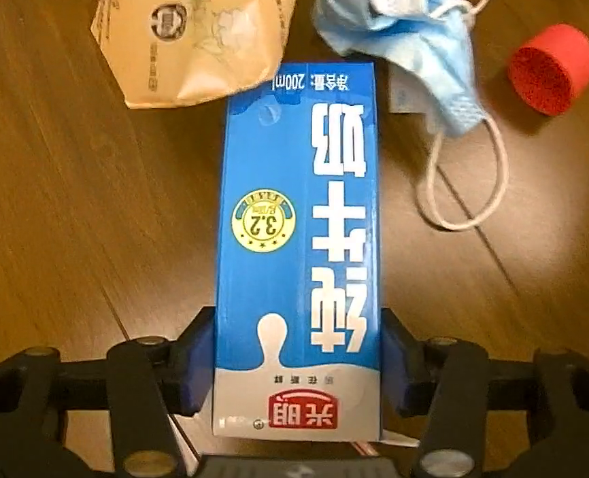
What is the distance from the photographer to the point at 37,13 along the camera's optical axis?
0.717 feet

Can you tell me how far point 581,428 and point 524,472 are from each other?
0.015 m

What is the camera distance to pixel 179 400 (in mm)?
100

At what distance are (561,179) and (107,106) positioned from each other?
0.204m

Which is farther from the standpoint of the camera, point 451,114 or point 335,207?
point 451,114

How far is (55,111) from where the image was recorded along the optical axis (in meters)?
0.210

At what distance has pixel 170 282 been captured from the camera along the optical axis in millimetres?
200

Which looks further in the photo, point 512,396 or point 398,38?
point 398,38

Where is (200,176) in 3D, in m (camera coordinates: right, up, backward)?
(-0.038, 0.025, -0.206)

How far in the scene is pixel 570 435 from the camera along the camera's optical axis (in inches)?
2.52

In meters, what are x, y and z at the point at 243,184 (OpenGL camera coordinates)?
(-0.014, 0.015, -0.143)

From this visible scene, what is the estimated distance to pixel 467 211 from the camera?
7.99 inches

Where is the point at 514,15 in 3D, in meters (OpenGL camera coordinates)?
(0.109, 0.109, -0.220)

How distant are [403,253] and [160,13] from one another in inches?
5.09

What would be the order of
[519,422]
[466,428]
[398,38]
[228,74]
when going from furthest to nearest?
[519,422], [398,38], [228,74], [466,428]

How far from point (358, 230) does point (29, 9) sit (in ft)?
0.680

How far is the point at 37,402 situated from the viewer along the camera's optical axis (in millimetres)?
76

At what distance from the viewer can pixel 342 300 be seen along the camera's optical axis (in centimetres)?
13.6

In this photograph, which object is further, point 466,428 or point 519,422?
point 519,422

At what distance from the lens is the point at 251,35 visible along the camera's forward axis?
0.440 ft

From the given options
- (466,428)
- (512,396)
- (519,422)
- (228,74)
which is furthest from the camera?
(519,422)

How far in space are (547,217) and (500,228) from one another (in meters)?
0.025

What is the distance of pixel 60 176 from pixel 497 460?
0.722ft
